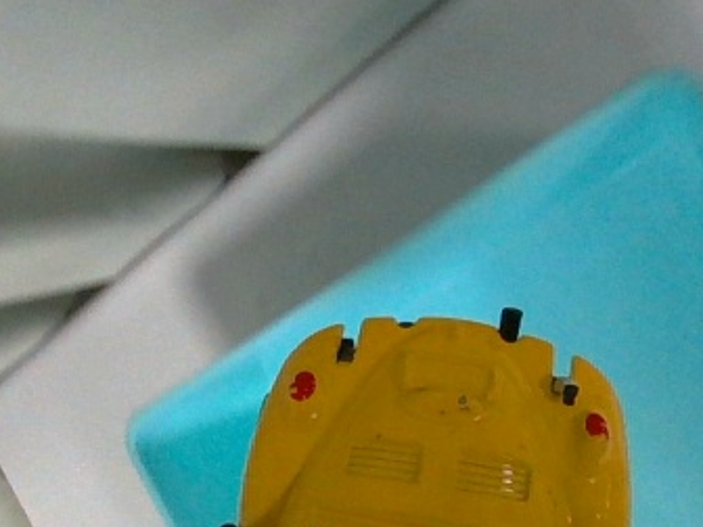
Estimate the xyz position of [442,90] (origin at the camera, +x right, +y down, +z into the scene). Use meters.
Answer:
(0.037, -0.070, 0.355)

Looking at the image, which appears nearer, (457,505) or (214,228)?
(457,505)

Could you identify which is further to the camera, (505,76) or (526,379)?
(505,76)

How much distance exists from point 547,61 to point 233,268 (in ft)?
0.572

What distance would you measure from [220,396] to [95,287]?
0.165 metres

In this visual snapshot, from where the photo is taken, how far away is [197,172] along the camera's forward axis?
15.58 inches

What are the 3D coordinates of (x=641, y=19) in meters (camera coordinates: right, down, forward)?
(0.108, -0.090, 0.326)

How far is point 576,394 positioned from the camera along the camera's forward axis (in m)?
0.090

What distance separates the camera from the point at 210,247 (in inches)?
16.51

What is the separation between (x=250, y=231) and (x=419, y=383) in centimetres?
32.3

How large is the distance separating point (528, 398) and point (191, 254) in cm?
35.1

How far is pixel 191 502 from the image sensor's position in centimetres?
34.3

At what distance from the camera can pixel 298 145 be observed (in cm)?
38.9

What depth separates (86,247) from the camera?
1.215 ft

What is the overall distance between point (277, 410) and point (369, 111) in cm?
29.0

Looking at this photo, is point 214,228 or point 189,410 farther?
point 214,228

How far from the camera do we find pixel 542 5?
0.338 m

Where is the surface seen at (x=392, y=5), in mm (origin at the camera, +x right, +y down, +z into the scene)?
(15, -93, 316)

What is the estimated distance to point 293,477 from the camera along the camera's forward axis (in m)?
0.089

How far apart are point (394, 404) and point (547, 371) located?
0.059 feet

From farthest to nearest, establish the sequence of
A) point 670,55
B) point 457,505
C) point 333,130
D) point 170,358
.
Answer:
point 170,358, point 333,130, point 670,55, point 457,505

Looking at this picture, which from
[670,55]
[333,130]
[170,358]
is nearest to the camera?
[670,55]

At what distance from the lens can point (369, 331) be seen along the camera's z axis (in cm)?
9.7
